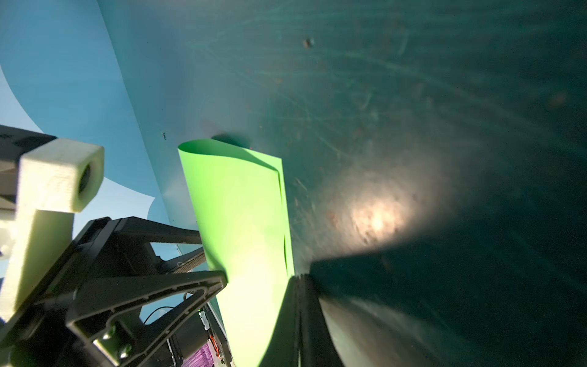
| camera-to-spot at pixel <218, 170> distance | 11.4 centimetres |
| far object the spot at pixel <489, 71> vs the spot at pixel <96, 349> | the spot at pixel <96, 349> |
| the spot at pixel <189, 310> depth value | 14.7 centimetres |
| spatial distance the spot at pixel <489, 71> to the spot at pixel <218, 170> | 11.1 centimetres |
| depth separation the spot at pixel <252, 150> to the spot at pixel <207, 224> | 4.4 centimetres |
| camera depth of the spot at pixel <198, 181> | 12.9 centimetres |
| the spot at pixel <207, 224> to the spot at pixel <198, 181> dist | 3.2 centimetres |
